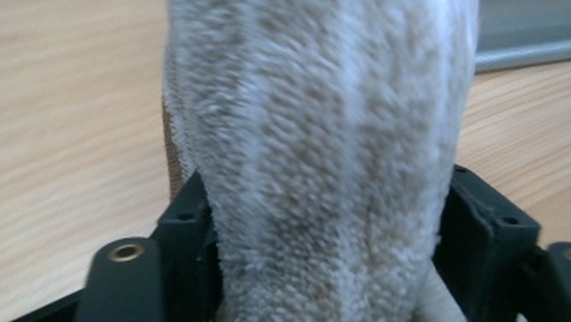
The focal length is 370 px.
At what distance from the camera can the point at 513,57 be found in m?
0.197

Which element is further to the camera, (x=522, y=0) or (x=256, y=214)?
(x=522, y=0)

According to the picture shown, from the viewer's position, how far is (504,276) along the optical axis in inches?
2.76

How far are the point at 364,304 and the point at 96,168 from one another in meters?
0.132

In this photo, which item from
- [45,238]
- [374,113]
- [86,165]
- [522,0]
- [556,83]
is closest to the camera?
[374,113]

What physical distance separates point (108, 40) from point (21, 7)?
7.5cm

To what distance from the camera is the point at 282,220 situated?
0.068 meters

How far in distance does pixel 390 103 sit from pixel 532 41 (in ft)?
0.648

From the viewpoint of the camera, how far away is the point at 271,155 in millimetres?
64

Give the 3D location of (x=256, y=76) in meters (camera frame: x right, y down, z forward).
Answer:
(-0.005, -0.014, 0.061)

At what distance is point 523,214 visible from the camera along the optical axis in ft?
0.234

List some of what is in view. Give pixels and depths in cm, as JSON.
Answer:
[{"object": "towel", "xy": [319, 131], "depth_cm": 6.2}]

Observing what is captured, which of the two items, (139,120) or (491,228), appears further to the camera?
(139,120)

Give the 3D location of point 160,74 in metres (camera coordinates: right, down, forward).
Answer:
(-0.065, -0.045, 0.195)

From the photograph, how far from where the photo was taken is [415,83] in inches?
2.35

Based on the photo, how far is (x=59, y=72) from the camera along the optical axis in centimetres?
19.9

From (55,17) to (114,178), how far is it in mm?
139

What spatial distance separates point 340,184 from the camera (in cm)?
6.5
